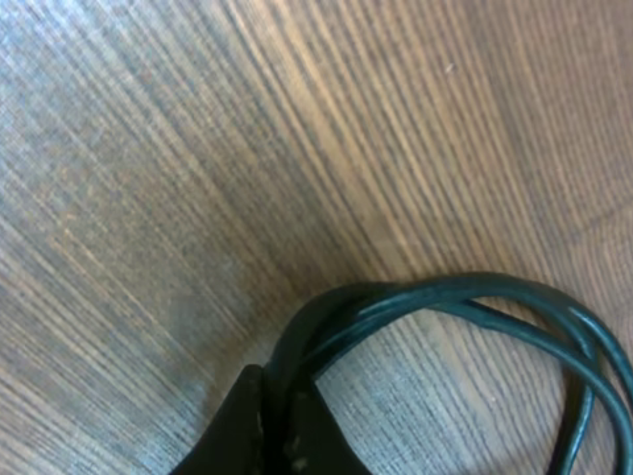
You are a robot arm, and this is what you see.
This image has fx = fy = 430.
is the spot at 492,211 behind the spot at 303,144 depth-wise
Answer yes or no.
Yes
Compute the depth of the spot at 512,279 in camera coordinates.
12.9 cm
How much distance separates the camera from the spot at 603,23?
11.4 cm
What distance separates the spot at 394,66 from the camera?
10.0 cm
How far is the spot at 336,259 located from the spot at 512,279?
5.5 cm
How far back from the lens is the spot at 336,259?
11.2 cm
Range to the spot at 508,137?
11.6 cm
